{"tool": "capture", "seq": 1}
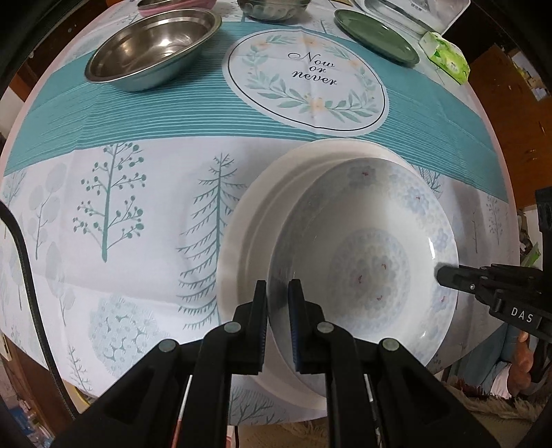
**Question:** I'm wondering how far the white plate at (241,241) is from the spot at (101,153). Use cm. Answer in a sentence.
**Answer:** The estimated distance from the white plate at (241,241) to the spot at (101,153) is 16.3 cm.

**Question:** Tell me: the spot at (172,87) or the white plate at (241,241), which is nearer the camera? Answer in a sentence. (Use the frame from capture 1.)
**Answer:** Of the spot at (172,87) and the white plate at (241,241), the camera is closer to the white plate at (241,241).

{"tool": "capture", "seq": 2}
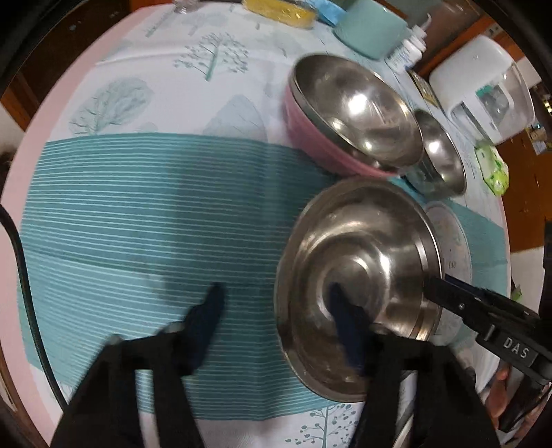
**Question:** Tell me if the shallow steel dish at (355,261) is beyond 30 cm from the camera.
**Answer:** Nope.

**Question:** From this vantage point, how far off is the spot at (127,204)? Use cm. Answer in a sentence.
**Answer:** The z-distance from the camera to the spot at (127,204) is 12.7 cm.

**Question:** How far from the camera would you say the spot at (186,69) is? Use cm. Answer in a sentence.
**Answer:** The spot at (186,69) is at a depth of 16.1 cm.

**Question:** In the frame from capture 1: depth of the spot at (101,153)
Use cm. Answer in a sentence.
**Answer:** The range from the camera to the spot at (101,153) is 13.9 cm.

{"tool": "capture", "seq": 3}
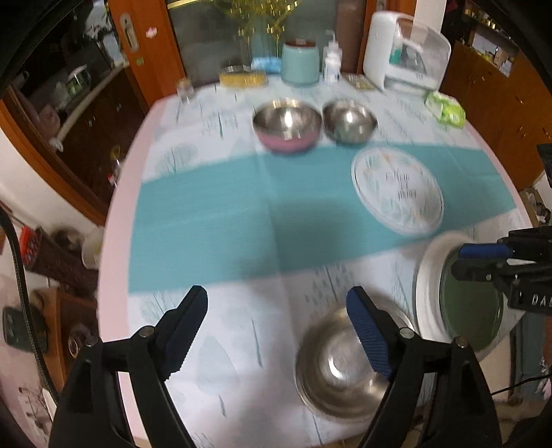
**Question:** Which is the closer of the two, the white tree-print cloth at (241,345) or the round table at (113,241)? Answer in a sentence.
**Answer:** Of the two, the white tree-print cloth at (241,345) and the round table at (113,241), the one nearest the camera is the white tree-print cloth.

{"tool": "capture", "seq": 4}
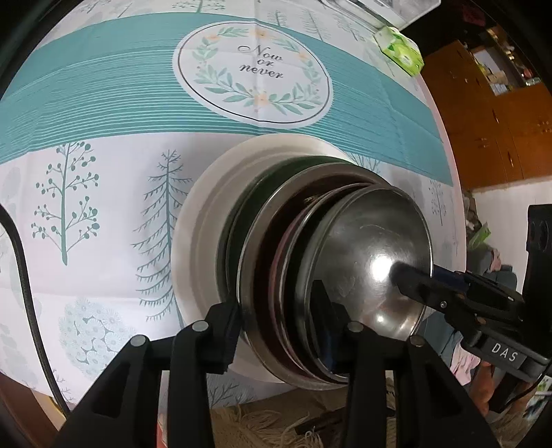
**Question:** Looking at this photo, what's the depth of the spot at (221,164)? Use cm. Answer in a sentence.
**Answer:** As far as I can tell, the spot at (221,164) is 14.8 cm from the camera.

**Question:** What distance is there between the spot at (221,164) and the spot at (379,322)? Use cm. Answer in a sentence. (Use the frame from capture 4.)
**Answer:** Going straight from the spot at (221,164) to the spot at (379,322) covers 16.6 cm.

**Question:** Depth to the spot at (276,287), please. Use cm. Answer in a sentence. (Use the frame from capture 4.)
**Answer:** The spot at (276,287) lies at roughly 9.8 cm from the camera.

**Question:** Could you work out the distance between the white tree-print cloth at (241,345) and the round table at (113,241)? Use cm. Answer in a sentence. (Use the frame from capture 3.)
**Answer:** The real-world distance between the white tree-print cloth at (241,345) and the round table at (113,241) is approximately 29.4 cm.

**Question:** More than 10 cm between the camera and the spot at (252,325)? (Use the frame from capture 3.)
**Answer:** Yep.

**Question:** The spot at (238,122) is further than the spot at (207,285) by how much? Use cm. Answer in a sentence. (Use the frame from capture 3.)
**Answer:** The difference in camera distance, the spot at (238,122) minus the spot at (207,285), is 15.0 cm.

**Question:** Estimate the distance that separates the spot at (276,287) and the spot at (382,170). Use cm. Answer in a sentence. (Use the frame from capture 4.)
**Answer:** From the spot at (276,287) to the spot at (382,170) it is 23.8 cm.

